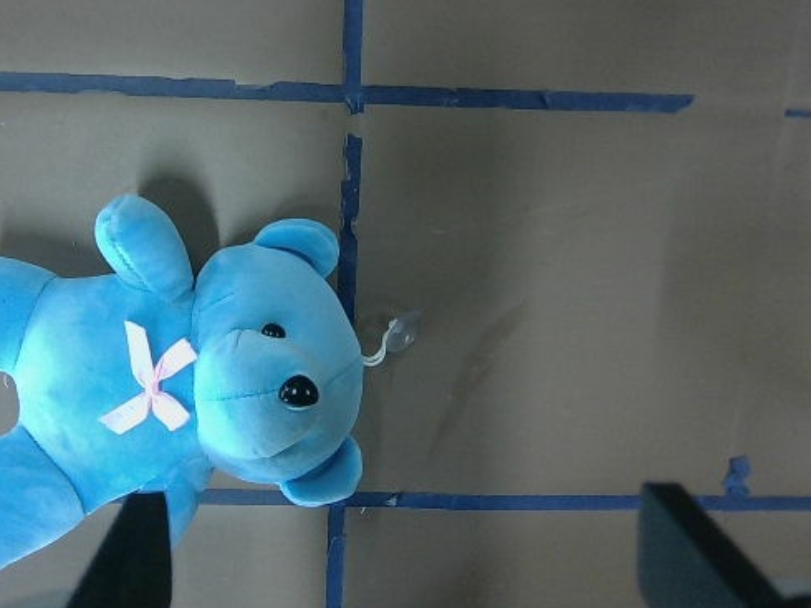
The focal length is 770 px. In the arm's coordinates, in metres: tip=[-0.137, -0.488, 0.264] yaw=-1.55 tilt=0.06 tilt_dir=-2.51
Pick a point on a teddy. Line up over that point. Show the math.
Teddy: pixel (161, 385)
Spot straight below the gripper: (347, 255)
Offset right in the image ≈ -0.096 m
Offset up in the image ≈ -0.053 m
Image right, in the arm's axes = (cos(yaw), sin(yaw)) = (cos(-1.55), sin(-1.55)) = (0.021, -1.000)
Image up, in the arm's axes = (-sin(yaw), cos(yaw)) = (1.000, 0.021)
Move = offset right * image right + offset up * image up = -0.096 * (0.021, -1.000) + (-0.053) * (1.000, 0.021) = (-0.055, 0.095) m
Target = tip + move = (-0.137, -0.488) + (-0.055, 0.095) = (-0.192, -0.393) m
Distance to move = sqrt((-0.055)^2 + 0.095^2) = 0.110 m
Lined up before the move (within 0.02 m)? 0.110 >= 0.02, so no
